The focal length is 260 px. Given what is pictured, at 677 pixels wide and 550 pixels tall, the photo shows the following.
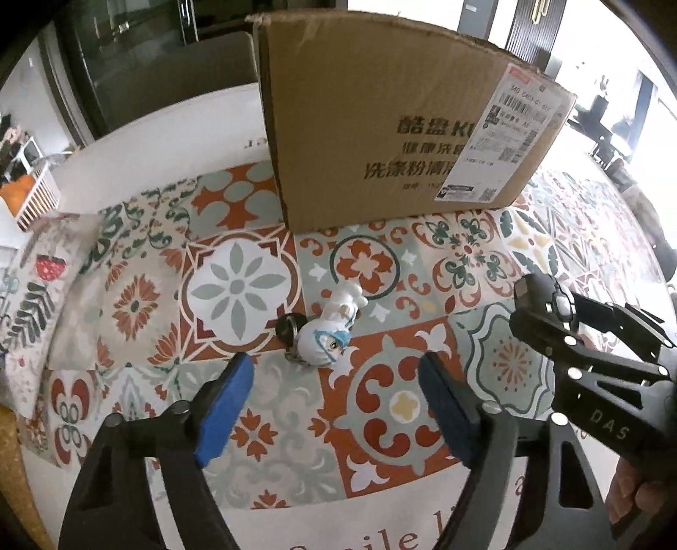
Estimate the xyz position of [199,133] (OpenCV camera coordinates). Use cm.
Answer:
(-18.8, -21.2, 27.6)

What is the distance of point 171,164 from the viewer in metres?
0.243

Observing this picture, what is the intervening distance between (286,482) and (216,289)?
137 millimetres

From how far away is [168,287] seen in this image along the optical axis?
0.172 meters

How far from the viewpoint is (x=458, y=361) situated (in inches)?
6.17

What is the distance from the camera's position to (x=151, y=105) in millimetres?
350

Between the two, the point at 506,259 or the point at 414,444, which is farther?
the point at 506,259

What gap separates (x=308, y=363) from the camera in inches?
5.51

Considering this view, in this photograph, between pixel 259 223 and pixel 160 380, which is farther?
pixel 259 223

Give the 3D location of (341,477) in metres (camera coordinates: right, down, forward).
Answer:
(0.004, 0.111, 0.123)

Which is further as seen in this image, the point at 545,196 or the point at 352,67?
the point at 545,196

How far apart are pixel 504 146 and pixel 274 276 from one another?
199 mm

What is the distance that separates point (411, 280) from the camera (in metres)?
0.182

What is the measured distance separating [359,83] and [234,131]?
24.8 centimetres

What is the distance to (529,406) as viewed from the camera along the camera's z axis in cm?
14.0

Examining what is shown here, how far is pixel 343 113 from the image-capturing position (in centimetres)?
11.1

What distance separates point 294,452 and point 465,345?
0.433ft
